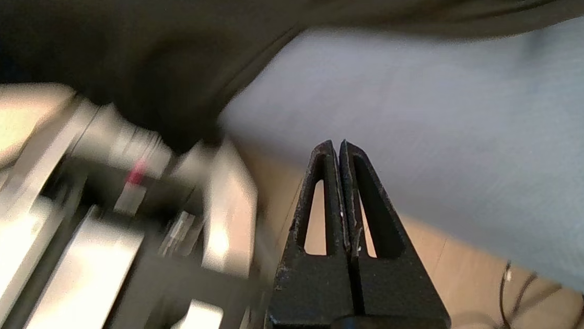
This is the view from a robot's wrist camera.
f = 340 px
Give me the range from the camera to the surface at (78, 187). Answer in a sentence.
=> The camera is separated from the surface at (78, 187) by 30.0 cm.
Work out which of the surface at (495, 318) and the surface at (11, 6) is closer to the camera. Answer in a sentence.
=> Comparing how far the surface at (495, 318) and the surface at (11, 6) are from the camera, the nearer is the surface at (11, 6).
Say how far the surface at (477, 70) is from the surface at (11, 6). Answer in a sentence.
=> The surface at (477, 70) and the surface at (11, 6) sit about 38.8 cm from each other.
What is the distance between the camera and the surface at (509, 174)? Tell me briefly.
=> The surface at (509, 174) is at a depth of 28.6 cm.
Please tell me the depth of the surface at (581, 105) as seen from the camera. Answer in a sentence.
=> Relative to the camera, the surface at (581, 105) sits at a depth of 26.7 cm.
